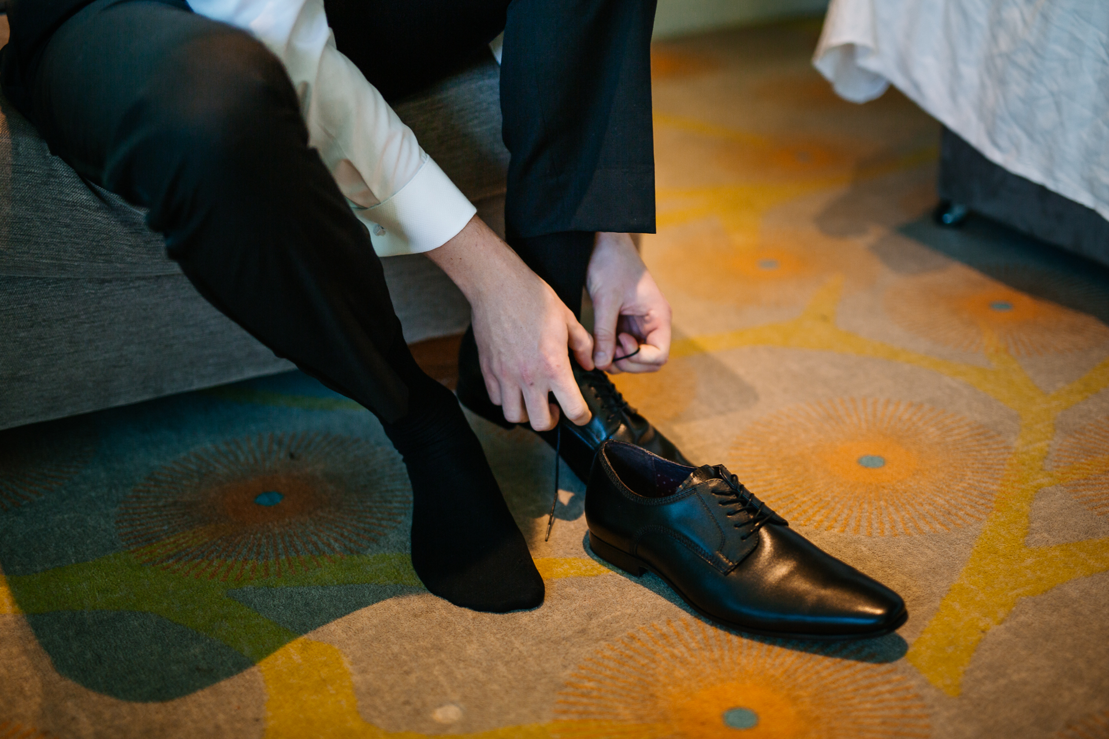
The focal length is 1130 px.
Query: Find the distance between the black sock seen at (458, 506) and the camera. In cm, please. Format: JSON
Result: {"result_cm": 95.3}
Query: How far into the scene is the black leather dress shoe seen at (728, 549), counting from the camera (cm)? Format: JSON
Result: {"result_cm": 86.9}
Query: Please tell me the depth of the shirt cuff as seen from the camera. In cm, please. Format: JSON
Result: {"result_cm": 91.6}
